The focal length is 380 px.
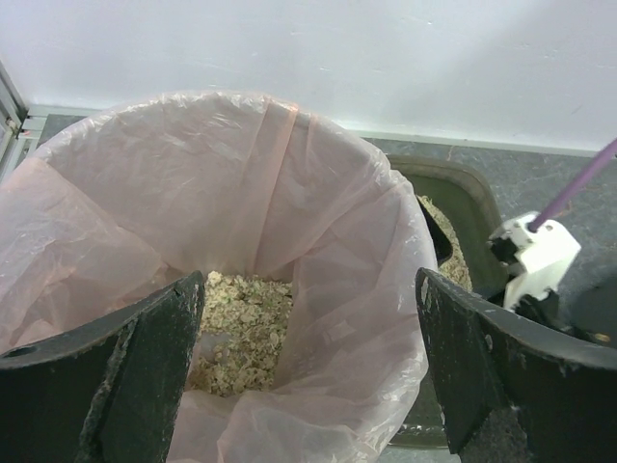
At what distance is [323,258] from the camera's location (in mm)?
328

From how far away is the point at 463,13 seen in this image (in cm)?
53.9

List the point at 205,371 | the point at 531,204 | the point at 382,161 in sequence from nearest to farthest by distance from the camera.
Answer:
1. the point at 382,161
2. the point at 205,371
3. the point at 531,204

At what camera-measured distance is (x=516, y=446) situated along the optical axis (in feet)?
0.252

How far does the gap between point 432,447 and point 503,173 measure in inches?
20.68

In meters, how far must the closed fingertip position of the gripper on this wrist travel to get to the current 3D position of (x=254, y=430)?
0.078

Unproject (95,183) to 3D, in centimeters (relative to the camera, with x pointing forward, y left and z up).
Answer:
(25.3, 14.7, 3.3)

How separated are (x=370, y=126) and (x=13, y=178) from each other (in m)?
0.591

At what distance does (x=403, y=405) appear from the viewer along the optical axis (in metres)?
0.179

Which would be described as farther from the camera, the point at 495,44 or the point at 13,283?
the point at 495,44

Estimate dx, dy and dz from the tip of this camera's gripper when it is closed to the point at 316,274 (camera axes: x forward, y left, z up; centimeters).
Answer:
(18.9, -0.4, -1.8)

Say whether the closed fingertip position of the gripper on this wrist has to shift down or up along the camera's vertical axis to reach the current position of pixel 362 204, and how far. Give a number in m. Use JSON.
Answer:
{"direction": "up", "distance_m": 0.039}

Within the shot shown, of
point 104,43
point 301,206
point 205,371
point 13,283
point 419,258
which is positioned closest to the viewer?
point 13,283

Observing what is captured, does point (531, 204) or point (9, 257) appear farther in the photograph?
point (531, 204)

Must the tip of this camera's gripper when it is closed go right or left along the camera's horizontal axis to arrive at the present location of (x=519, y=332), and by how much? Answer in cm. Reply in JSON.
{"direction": "right", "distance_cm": 4.8}

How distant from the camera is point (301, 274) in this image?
0.356m

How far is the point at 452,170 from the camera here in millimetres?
553

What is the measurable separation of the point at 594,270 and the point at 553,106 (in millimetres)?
312

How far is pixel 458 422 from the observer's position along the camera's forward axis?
0.105 meters

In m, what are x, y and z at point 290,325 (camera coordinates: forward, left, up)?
(0.410, 0.026, -0.101)

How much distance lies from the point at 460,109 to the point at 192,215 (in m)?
0.550

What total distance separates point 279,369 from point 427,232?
244 mm

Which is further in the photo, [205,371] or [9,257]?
[205,371]

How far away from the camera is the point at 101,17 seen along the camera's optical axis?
491mm

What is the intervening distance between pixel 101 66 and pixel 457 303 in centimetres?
62.0

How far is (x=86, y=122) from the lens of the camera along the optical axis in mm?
228

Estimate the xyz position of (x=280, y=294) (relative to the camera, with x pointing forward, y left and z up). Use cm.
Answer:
(44.4, 4.0, -7.3)
